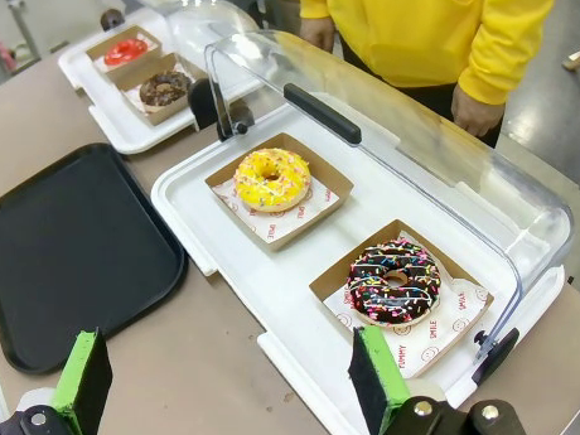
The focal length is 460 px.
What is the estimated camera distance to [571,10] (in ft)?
7.043

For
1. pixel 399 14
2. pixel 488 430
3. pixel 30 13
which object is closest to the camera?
pixel 488 430

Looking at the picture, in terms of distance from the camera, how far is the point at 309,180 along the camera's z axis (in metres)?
0.583

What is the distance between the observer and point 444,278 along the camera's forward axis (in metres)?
0.459

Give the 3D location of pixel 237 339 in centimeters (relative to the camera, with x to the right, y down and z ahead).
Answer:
(-5.6, 13.5, 49.2)

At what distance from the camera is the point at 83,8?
7.731ft

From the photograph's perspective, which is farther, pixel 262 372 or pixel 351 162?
pixel 351 162

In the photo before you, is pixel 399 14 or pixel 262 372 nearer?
pixel 262 372

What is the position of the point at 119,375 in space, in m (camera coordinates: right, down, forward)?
(-0.201, 0.191, 0.504)

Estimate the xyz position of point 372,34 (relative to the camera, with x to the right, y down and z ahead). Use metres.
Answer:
(0.126, -0.270, 0.641)

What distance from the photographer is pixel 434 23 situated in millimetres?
563

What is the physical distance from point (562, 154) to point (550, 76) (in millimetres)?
524

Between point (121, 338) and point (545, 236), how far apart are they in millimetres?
480

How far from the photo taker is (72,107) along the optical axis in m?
0.887

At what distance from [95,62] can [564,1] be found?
264.9cm

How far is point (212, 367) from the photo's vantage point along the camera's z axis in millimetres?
479

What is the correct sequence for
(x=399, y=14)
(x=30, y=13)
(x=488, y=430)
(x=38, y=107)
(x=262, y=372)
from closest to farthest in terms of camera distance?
1. (x=488, y=430)
2. (x=262, y=372)
3. (x=399, y=14)
4. (x=38, y=107)
5. (x=30, y=13)

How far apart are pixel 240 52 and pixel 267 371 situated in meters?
0.357

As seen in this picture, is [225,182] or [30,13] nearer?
[225,182]

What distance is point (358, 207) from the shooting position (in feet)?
1.838

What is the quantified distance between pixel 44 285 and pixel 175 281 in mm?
229

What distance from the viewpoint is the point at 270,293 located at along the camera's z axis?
0.518 m

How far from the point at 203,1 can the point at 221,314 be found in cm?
43.9
